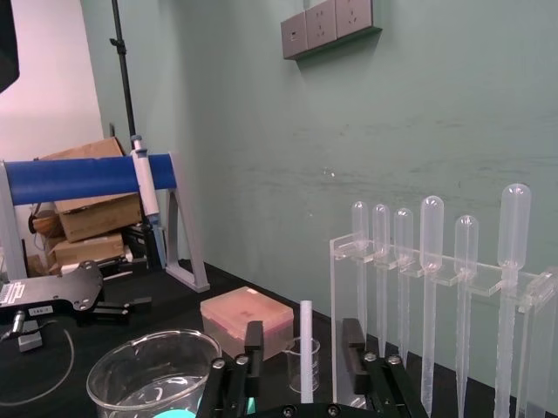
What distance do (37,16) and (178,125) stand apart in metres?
1.51

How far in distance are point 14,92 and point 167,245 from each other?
204.8cm

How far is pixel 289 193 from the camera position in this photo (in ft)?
3.20

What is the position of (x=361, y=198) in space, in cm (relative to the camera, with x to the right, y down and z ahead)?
(18.1, -3.6, 78.6)

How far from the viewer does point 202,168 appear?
1345 millimetres

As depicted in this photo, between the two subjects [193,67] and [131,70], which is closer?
[193,67]

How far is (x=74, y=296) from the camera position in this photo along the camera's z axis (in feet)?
1.21

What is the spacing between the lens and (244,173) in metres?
1.13

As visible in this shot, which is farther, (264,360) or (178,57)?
(178,57)

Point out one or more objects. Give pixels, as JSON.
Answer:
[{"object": "rod", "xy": [305, 349]}]

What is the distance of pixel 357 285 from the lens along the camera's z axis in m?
0.31

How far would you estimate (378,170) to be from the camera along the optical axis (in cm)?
73.8

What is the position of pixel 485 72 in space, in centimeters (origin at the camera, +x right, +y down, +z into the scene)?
(32.9, -23.0, 55.1)

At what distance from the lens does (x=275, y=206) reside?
1.03 meters

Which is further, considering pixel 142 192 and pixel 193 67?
pixel 193 67

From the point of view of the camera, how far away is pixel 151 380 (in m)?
0.29

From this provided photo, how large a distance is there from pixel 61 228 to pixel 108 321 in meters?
1.85

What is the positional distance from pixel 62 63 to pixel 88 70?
0.15m
